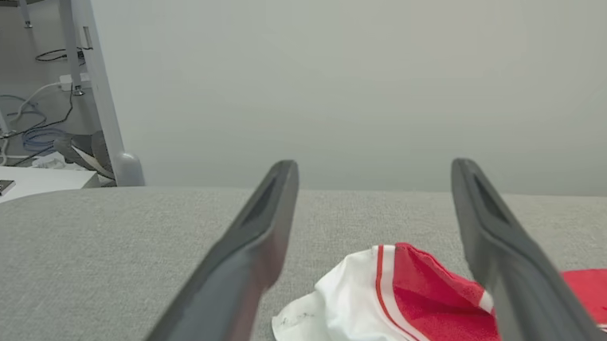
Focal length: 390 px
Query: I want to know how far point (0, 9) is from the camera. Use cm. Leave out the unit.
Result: 243.4
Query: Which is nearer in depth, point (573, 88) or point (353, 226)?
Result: point (353, 226)
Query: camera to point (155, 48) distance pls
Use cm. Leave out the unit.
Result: 59.3
